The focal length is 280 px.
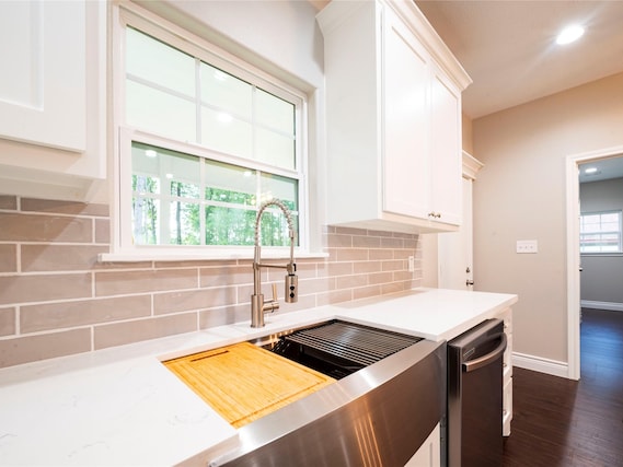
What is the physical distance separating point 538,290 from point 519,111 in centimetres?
187

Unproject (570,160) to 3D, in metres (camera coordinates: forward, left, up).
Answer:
(2.64, -2.43, 0.69)

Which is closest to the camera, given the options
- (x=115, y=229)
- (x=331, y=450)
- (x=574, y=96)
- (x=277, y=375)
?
(x=331, y=450)

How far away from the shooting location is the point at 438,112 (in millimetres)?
1724

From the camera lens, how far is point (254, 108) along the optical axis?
54.2 inches

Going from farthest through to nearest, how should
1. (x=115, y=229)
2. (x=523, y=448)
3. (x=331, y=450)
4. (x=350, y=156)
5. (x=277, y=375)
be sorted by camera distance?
(x=523, y=448) → (x=350, y=156) → (x=115, y=229) → (x=277, y=375) → (x=331, y=450)

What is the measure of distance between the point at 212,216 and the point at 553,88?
334cm

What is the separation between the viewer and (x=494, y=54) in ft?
7.09

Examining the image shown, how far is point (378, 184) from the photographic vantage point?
1304mm

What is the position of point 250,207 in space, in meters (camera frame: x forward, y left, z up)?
(1.31, 0.29, 0.13)

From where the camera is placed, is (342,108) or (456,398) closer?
(456,398)

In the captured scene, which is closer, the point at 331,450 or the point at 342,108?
the point at 331,450

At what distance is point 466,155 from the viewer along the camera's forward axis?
287 centimetres

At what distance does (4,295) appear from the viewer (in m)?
0.67

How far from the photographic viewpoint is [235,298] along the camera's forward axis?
3.67ft

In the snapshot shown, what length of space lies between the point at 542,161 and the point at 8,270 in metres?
3.84

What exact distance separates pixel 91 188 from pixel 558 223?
140 inches

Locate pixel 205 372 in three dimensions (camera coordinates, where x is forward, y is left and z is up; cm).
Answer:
(73, 29, -37)

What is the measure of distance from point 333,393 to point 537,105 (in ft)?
11.7

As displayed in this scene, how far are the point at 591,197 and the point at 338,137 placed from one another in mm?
7005

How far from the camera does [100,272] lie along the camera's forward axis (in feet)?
2.65

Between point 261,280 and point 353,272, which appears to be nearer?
point 261,280

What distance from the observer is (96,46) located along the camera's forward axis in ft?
1.76
